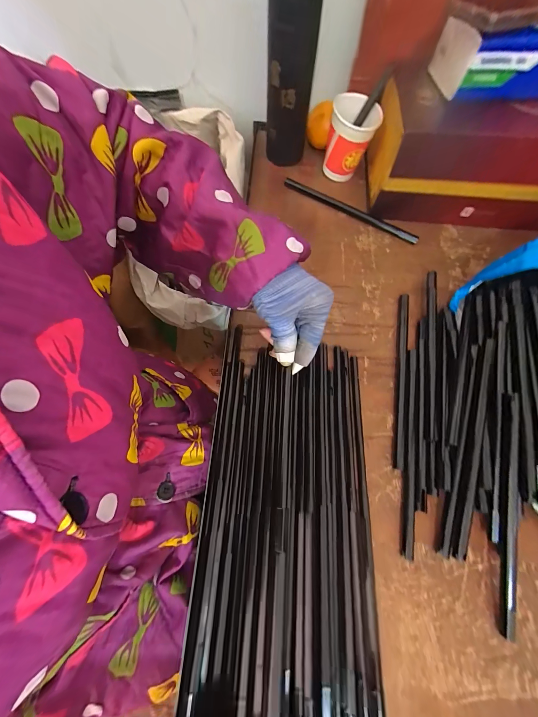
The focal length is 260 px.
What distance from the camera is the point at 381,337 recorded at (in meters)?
0.354

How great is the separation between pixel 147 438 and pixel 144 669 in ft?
0.704

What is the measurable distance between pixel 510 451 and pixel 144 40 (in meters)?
0.778

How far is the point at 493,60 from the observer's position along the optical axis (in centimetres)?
28.9

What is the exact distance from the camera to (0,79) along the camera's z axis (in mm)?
162

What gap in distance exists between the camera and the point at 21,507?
0.393ft

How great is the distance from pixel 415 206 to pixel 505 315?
0.735 feet

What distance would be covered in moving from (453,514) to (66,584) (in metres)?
0.335

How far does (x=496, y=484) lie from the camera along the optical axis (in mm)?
274

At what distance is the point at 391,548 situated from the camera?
0.274 metres

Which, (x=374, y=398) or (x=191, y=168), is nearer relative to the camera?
(x=191, y=168)

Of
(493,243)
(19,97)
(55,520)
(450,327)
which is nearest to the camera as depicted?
(55,520)

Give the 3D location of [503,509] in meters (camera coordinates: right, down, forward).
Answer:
(0.239, 0.155, 0.269)

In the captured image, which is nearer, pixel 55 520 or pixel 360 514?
pixel 55 520

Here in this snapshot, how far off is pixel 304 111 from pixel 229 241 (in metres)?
0.383

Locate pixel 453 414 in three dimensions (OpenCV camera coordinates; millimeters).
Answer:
(213, 65, 304)

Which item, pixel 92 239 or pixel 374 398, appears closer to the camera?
pixel 92 239

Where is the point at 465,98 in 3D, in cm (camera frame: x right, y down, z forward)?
(24.1, -32.0, 32.4)

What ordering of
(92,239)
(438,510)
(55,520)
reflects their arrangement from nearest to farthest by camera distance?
(55,520) < (92,239) < (438,510)

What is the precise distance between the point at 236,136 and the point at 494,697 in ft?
2.452

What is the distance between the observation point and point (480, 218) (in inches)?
15.87

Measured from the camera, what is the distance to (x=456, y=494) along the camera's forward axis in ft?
0.921

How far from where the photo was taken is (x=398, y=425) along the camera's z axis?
317mm
